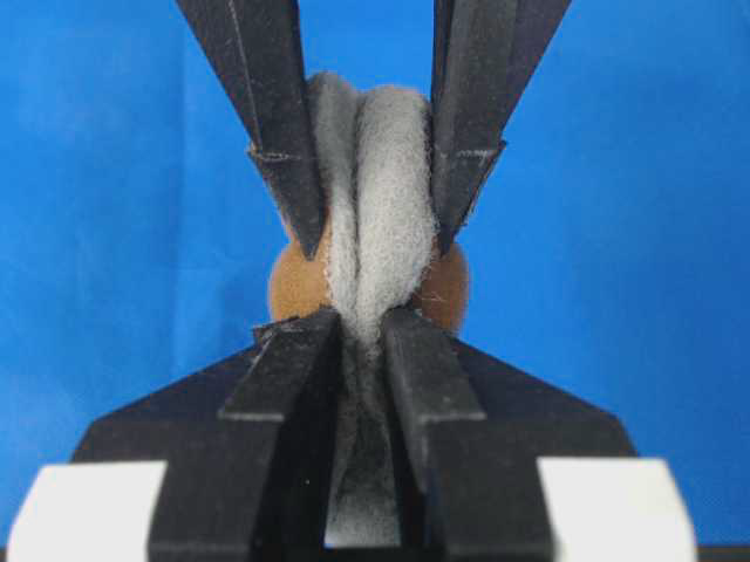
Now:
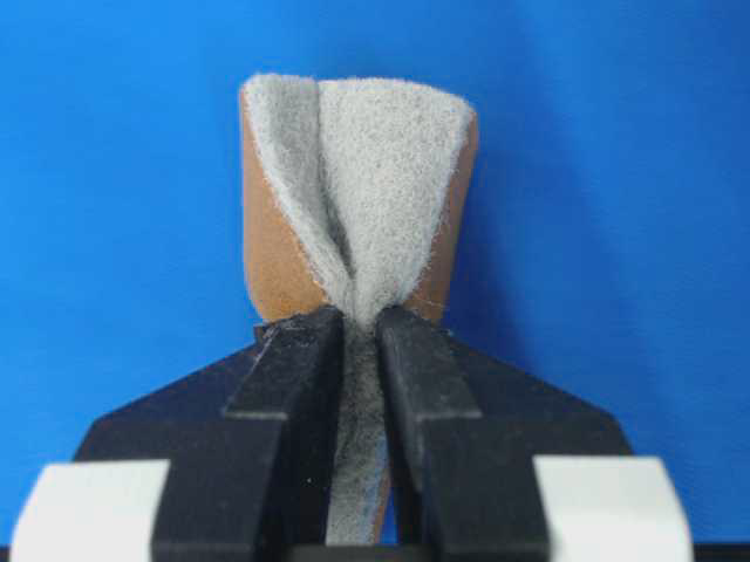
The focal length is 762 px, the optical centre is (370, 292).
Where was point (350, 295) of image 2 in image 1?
moved
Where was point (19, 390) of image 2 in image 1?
hidden
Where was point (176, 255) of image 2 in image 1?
hidden
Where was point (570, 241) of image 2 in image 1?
out of view
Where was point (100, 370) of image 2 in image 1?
hidden
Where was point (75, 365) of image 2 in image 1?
hidden
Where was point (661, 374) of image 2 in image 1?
out of view
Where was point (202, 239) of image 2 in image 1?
hidden
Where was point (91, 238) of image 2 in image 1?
hidden
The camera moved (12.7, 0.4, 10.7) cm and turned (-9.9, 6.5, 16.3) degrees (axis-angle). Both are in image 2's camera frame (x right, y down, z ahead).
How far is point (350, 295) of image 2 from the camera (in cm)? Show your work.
In image 1: it moved, so can't triangulate
Depth ≈ 15.6 cm
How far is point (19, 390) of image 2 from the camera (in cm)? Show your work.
In image 1: hidden, so can't triangulate
Depth ≈ 19.1 cm
